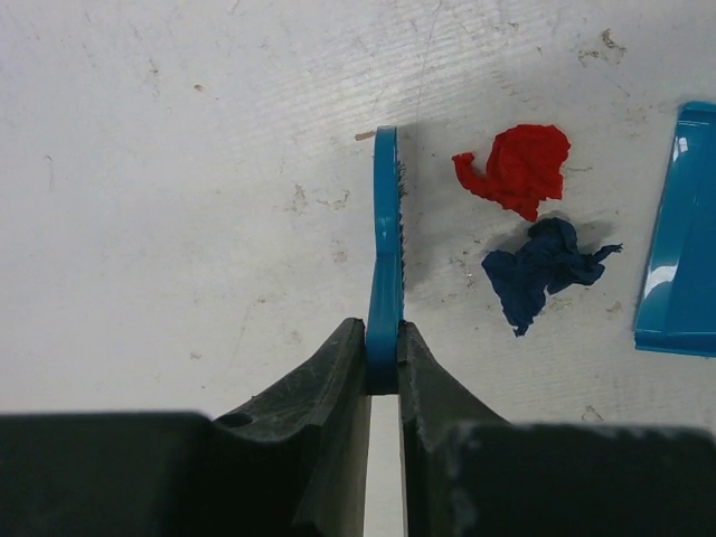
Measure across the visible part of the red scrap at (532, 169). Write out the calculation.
Physical size ≈ 4.8 cm
Edge pixels: (479, 196), (567, 152)
Size in pixels = √((567 - 479)² + (196 - 152)²) = 98 px
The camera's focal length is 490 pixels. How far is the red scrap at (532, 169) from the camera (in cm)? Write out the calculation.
Distance = focal length × physical size / size in pixels = 490 × 4.8 / 98 = 24.0 cm
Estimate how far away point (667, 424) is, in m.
0.29
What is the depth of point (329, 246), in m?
0.29
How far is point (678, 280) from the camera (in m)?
0.26
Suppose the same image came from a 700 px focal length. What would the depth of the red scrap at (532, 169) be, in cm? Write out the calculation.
Distance = focal length × physical size / size in pixels = 700 × 4.8 / 98 = 34.3 cm
